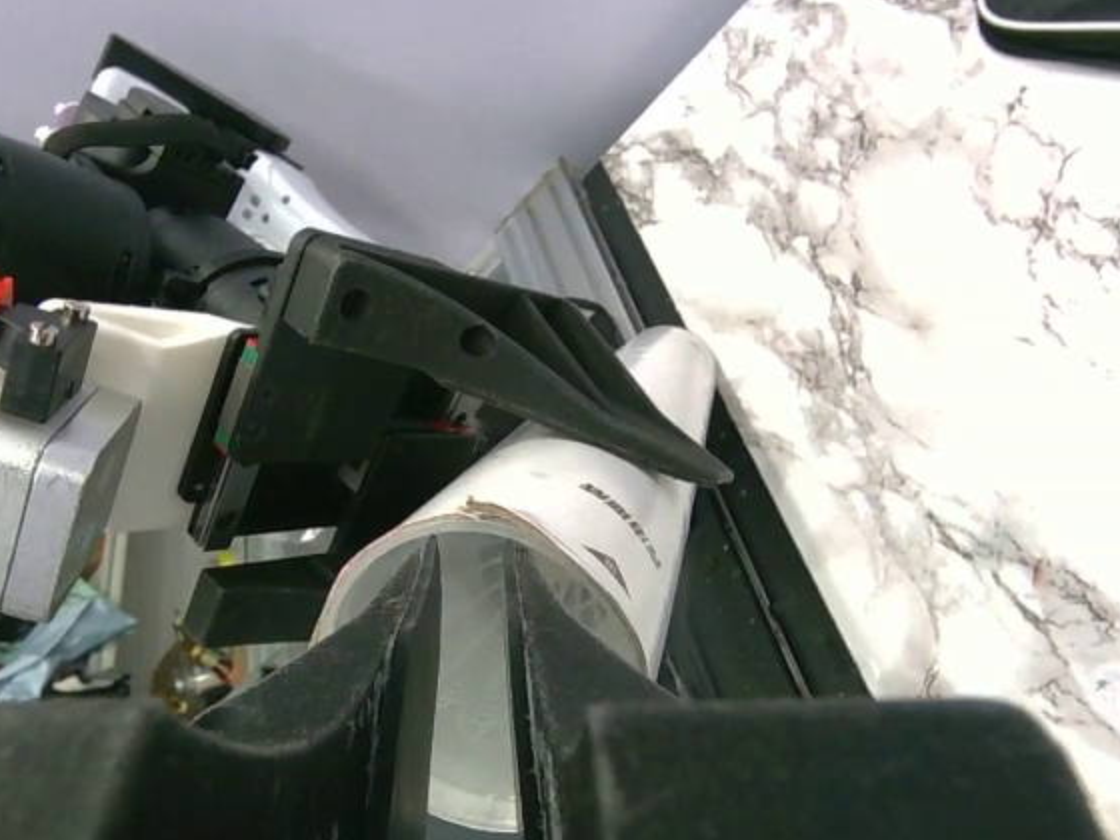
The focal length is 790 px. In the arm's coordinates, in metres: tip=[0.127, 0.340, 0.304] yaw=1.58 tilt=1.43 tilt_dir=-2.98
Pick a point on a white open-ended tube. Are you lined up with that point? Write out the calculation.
White open-ended tube: at (603, 523)
Where the gripper would land, going straight down: (1005, 728)
Offset right in the image ≈ 0.012 m, after correcting for the viewing angle (in raw pixels, the point is left of the landing spot)
Offset up in the image ≈ 0.012 m
Image right, in the arm's axes = (cos(yaw), sin(yaw)) = (cos(1.58), sin(1.58)) = (-0.009, 1.000)
Image up, in the arm's axes = (-sin(yaw), cos(yaw)) = (-1.000, -0.009)
Move = offset right × image right + offset up × image up = 0.012 × (-0.009, 1.000) + 0.012 × (-1.000, -0.009) = (-0.012, 0.012) m
Goal = tip + move = (0.127, 0.340) + (-0.012, 0.012) = (0.115, 0.352) m
Length of the move = √((-0.012)² + 0.012²) = 0.017 m
Lined up (within 0.02 m)? 0.017 < 0.02, so yes
